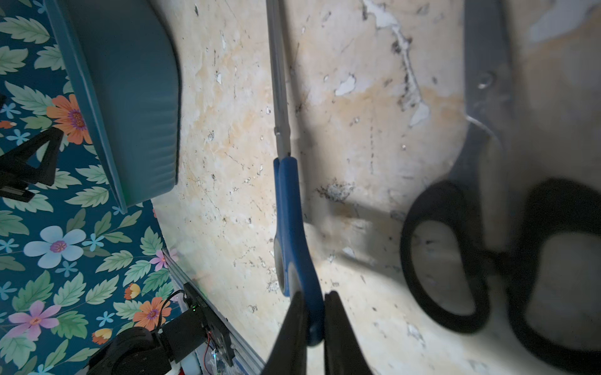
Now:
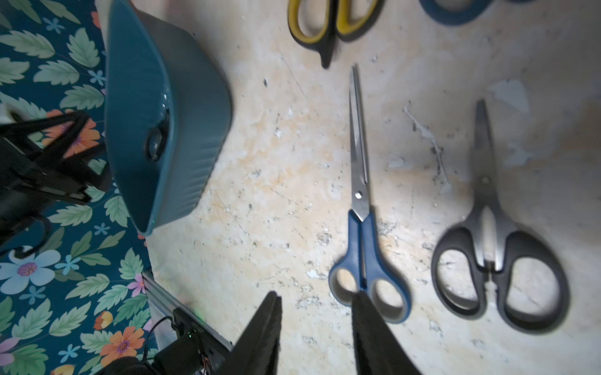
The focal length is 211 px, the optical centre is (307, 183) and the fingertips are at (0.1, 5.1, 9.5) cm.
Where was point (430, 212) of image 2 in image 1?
[398, 161]
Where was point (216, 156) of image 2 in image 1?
[177, 122]
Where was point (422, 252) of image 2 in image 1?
[391, 225]
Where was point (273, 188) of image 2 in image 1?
[227, 151]
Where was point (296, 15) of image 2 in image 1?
out of view
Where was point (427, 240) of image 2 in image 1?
[396, 207]
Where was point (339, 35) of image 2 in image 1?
out of view
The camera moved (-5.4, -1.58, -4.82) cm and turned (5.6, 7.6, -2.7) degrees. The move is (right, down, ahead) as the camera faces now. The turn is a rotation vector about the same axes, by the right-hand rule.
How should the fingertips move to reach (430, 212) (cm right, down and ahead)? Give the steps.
Same point in image 1: (398, 161)
Lens distortion: small
With the camera's turn undone = (398, 161) rotated by (-5.6, -7.6, 2.7) degrees = (367, 186)
Disparity in x = 367 - 430 = -63 px
Pixels from centre = 367 - 307 = 60 px
Depth = (focal length * move right - pixels from centre * move ahead) / disparity = (211 * (-5.4) - 60 * (-4.82)) / (-63) = (-1139.4 - (-289.2)) / (-63) = -850.2 / (-63) = 13.5 cm
Right of the camera ~ 7.9 cm
Down from the camera ~ 1.7 cm
Offset = (right, down, depth) - fingertips = (7.9, 1.7, 13.5) - (0.1, 5.1, 9.5) = (7.8, -3.4, 4.0) cm
Between the fingers? no
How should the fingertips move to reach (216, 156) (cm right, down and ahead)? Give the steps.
Same point in image 1: (177, 122)
Lens distortion: small
With the camera's turn undone = (177, 122) rotated by (-5.6, -7.6, 2.7) degrees = (142, 132)
Disparity in x = 142 - 216 = -74 px
Pixels from centre = 142 - 307 = -165 px
Depth = (focal length * move right - pixels from centre * move ahead) / disparity = (211 * (-5.4) - (-165) * (-4.82)) / (-74) = (-1139.4 - 795.3) / (-74) = -1934.7 / (-74) = 26.1 cm
Right of the camera ~ -11.3 cm
Down from the camera ~ -3.2 cm
Offset = (right, down, depth) - fingertips = (-11.3, -3.2, 26.1) - (0.1, 5.1, 9.5) = (-11.4, -8.3, 16.6) cm
Between the fingers? no
